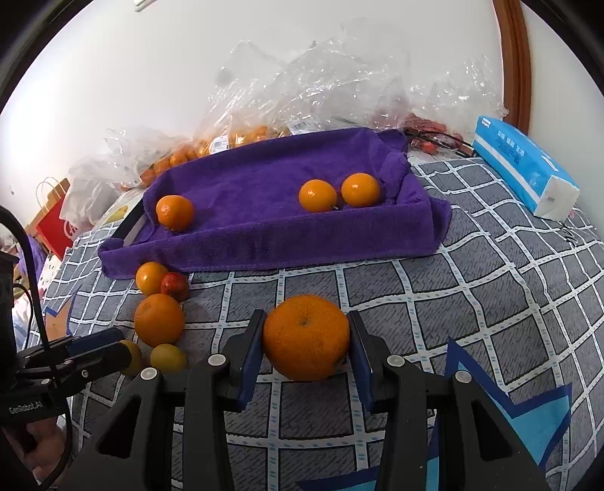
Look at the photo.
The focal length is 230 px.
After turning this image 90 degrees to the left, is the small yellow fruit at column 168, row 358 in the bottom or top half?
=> Bottom
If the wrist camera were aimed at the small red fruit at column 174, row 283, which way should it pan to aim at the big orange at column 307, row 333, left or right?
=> Right
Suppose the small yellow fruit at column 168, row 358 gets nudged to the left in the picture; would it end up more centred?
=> No
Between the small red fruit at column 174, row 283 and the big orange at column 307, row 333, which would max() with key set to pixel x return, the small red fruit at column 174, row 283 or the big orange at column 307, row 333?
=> The big orange
